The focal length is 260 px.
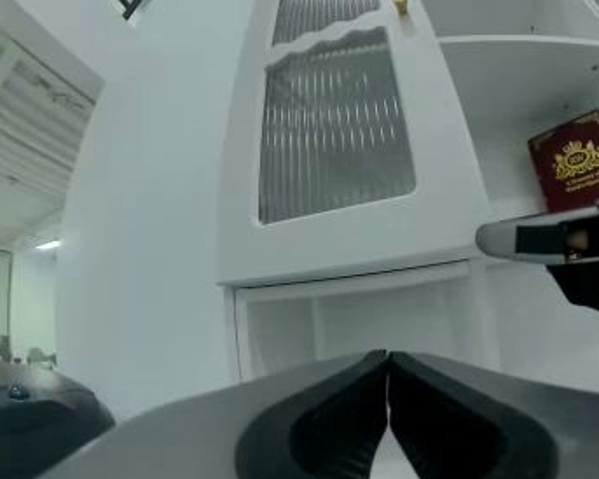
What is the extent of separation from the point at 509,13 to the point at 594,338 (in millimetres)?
841

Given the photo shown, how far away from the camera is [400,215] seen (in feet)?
0.820

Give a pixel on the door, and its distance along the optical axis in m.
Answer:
(339, 124), 0.308 m

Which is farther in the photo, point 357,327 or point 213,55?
point 213,55

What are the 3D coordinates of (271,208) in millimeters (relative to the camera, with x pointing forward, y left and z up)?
(319, 33, 36)

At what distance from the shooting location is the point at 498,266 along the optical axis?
0.410m

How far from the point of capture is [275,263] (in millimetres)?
294

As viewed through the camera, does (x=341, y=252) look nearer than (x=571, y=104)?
Yes

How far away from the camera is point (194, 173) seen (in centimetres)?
73.3

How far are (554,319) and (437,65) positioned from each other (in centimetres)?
51.3

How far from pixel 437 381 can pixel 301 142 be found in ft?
1.006

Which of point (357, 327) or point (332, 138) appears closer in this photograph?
point (332, 138)

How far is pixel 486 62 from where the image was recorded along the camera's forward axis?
304 mm

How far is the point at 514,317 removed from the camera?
1.256 feet

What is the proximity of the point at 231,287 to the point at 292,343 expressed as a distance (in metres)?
0.152

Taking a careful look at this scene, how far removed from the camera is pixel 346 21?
0.336m

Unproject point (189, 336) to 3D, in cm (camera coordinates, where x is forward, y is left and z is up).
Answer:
(63.9, 27.0, -22.9)

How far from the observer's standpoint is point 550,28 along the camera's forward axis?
33.3 centimetres
